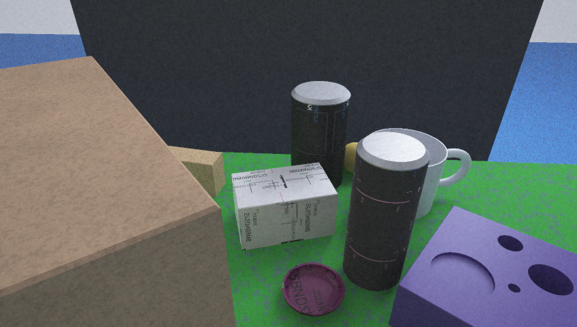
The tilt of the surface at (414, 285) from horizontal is 0 deg.
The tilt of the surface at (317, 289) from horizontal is 0 deg.
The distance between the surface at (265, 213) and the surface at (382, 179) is 129 mm.
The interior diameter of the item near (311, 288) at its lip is 50 mm.
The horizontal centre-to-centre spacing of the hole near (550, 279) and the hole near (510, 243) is 39 mm.
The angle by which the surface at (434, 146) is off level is 89 deg.
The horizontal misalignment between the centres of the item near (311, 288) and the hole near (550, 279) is 176 mm.
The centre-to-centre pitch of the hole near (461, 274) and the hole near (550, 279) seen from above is 64 mm.
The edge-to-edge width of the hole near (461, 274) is 45 mm.
